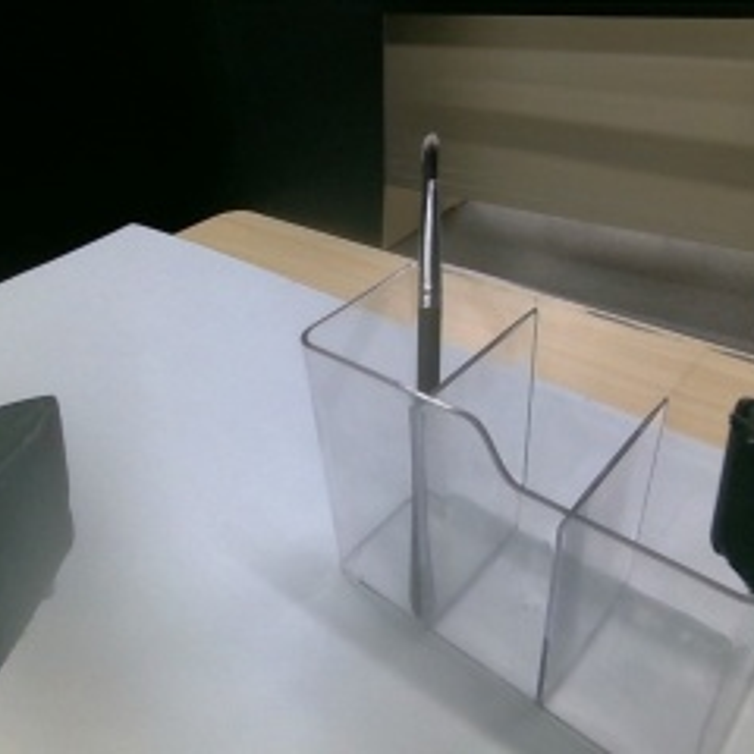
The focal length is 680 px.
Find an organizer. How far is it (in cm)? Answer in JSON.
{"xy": [504, 526], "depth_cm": 16.8}
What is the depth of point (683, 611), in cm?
14.0
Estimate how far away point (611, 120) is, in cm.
128.1
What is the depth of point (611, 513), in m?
0.177
